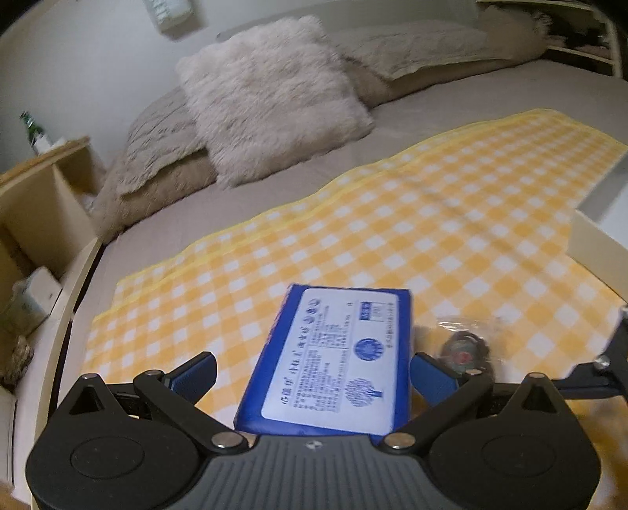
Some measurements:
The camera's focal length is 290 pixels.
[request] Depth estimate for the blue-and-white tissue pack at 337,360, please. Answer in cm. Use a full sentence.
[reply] The z-distance from the camera to the blue-and-white tissue pack at 337,360 is 15.1 cm.
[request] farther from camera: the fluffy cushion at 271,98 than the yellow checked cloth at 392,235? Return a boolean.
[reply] True
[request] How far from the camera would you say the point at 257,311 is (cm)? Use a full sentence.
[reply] The estimated depth of the point at 257,311 from the camera is 28.7 cm.
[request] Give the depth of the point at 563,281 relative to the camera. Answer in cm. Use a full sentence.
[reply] The depth of the point at 563,281 is 18.9 cm.
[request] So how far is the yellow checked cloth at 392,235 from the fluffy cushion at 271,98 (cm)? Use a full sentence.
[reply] The vector from the yellow checked cloth at 392,235 to the fluffy cushion at 271,98 has a length of 39.9 cm.
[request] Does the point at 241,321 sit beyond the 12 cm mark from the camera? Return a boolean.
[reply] True
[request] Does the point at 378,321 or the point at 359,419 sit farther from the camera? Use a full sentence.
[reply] In terms of distance to the camera, between the point at 378,321 and the point at 359,419 the larger belongs to the point at 378,321.
